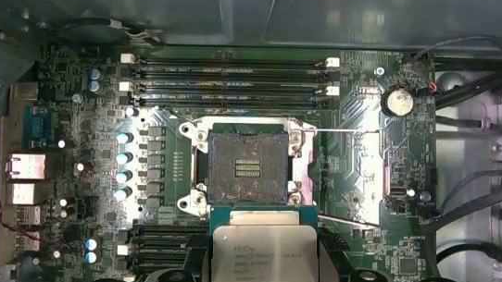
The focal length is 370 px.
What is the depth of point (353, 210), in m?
0.276
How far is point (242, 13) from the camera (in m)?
0.204
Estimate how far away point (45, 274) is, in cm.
26.8
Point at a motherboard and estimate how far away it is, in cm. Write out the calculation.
Position in the image: (145, 140)
Edges: (10, 173), (435, 173)
Span in pixels = 435 − 10 = 425 px
True span ≈ 30.2 cm
Depth = focal length × true span / span in pixels = 370 × 30.2 / 425 = 26.3 cm
